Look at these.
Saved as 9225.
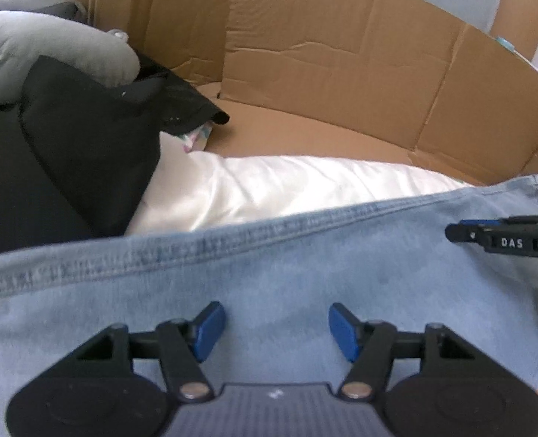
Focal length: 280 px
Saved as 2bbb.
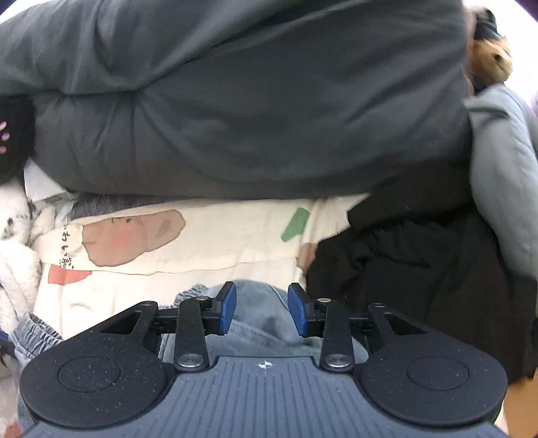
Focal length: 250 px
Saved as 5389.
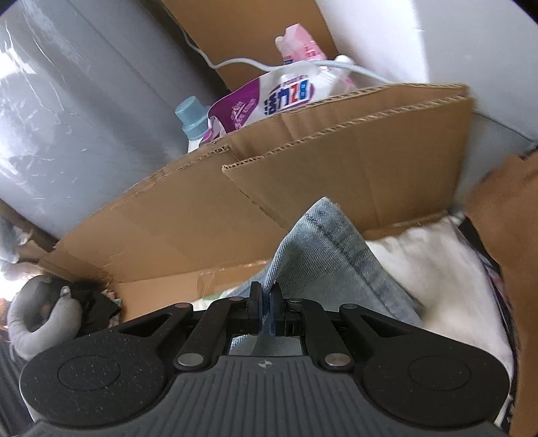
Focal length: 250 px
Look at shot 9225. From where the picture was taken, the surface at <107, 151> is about 16.0 cm away.
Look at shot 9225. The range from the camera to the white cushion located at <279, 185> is 24.6 cm.
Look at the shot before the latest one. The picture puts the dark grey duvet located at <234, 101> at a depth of 26.1 cm.
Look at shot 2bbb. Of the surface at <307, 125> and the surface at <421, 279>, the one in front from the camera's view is the surface at <421, 279>.
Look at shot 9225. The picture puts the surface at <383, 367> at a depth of 6.4 cm.
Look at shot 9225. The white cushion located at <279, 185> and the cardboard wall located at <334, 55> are 25.9 cm apart.
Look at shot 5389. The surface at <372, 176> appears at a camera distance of 21.7 cm.
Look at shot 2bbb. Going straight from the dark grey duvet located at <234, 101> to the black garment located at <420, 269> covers 26.6 cm.
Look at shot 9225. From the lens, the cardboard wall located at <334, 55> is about 35.5 cm away.
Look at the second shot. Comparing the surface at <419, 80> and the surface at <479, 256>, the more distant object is the surface at <419, 80>.
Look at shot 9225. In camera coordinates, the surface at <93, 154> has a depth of 15.2 cm.
